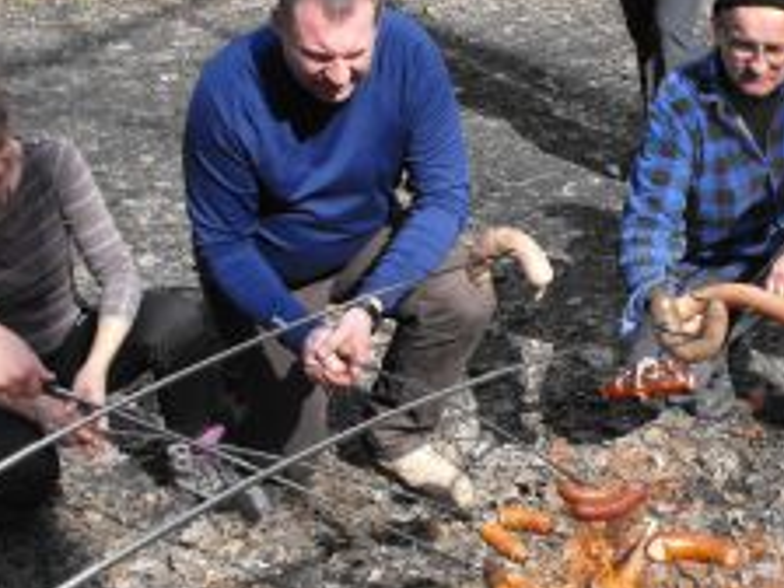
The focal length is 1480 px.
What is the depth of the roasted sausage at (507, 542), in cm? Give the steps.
Edges: (479, 528), (528, 554)
True size ≈ 13.3 cm
Size in pixels = √((528 − 479)² + (554 − 528)²) = 55 px
Depth = focal length × true size ÷ size in pixels = 1480 × 13.3 ÷ 55 = 357.9 cm
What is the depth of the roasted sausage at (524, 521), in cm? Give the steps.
Edges: (496, 513), (554, 527)
True size ≈ 14.9 cm
Size in pixels = √((554 − 496)² + (527 − 513)²) = 60 px
Depth = focal length × true size ÷ size in pixels = 1480 × 14.9 ÷ 60 = 367.5 cm
